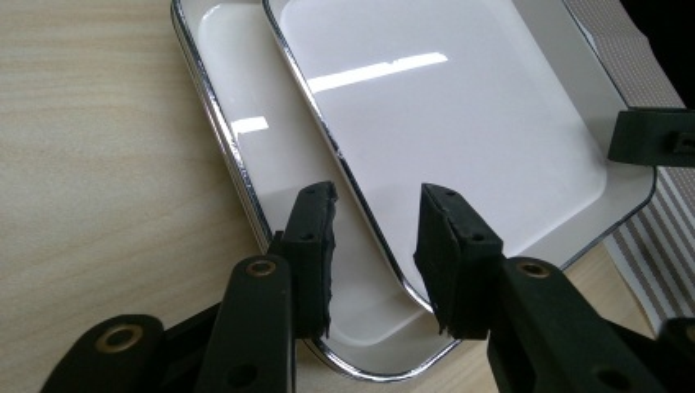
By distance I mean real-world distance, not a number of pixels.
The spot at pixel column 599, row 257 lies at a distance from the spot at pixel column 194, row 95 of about twenty-three centimetres.
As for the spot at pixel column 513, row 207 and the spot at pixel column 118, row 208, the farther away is the spot at pixel column 513, row 207.
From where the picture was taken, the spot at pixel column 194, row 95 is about thirteen centimetres away.
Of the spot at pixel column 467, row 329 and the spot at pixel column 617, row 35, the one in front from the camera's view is the spot at pixel column 467, row 329.
